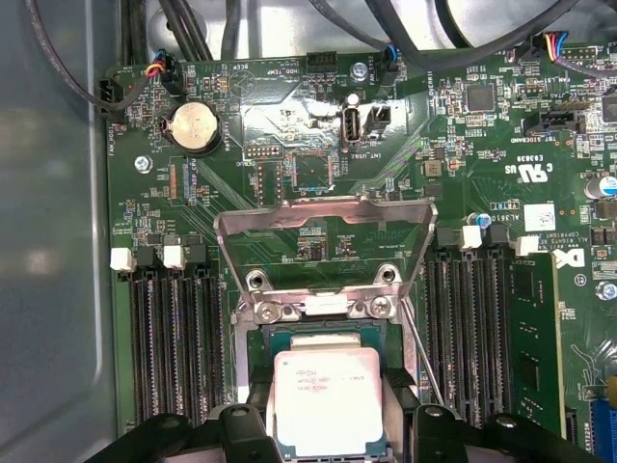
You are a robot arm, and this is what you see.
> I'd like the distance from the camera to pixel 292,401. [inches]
6.1
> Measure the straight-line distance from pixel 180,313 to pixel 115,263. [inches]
1.3
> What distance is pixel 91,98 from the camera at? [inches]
5.8
